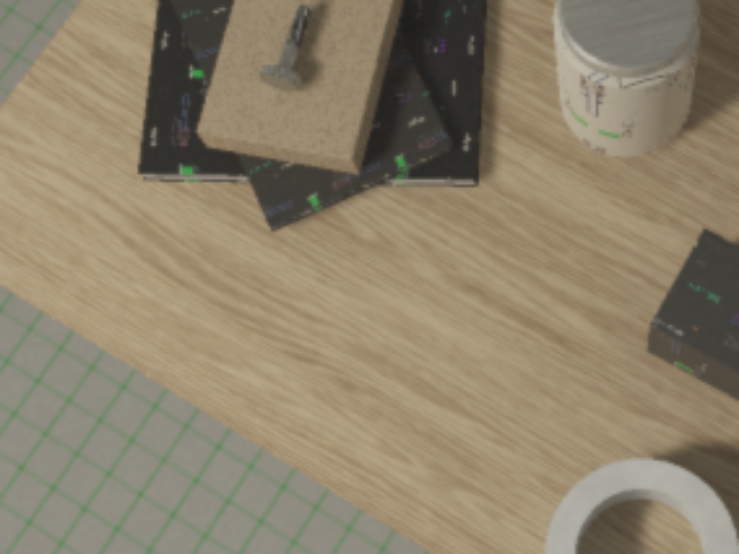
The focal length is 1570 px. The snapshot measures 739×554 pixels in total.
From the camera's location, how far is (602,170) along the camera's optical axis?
0.989 meters

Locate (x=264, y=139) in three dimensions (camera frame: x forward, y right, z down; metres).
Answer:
(0.970, -0.063, -0.084)

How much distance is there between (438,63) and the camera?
100.8 cm

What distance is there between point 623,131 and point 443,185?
127 millimetres

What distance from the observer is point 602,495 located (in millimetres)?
890

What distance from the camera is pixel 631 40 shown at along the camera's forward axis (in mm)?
856

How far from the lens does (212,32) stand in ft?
3.364

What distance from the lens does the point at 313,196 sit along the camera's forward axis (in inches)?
38.85

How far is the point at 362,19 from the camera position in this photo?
98.1 cm

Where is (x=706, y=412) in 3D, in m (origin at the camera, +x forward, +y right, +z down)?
(0.940, 0.204, 0.083)

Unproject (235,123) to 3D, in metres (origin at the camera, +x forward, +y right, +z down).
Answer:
(0.976, -0.081, -0.094)

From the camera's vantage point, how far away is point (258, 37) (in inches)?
38.91

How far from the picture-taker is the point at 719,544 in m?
0.873
